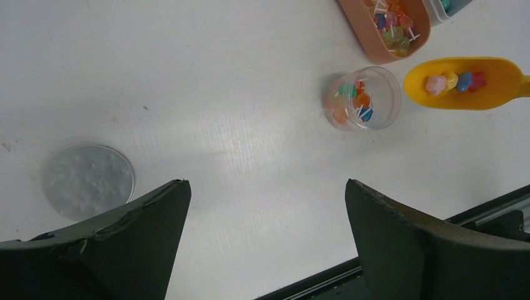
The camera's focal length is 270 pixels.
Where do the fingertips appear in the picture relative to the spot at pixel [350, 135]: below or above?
Below
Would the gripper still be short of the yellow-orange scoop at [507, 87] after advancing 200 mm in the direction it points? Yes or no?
No
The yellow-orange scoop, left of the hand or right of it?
right
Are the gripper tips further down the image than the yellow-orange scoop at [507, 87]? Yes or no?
Yes
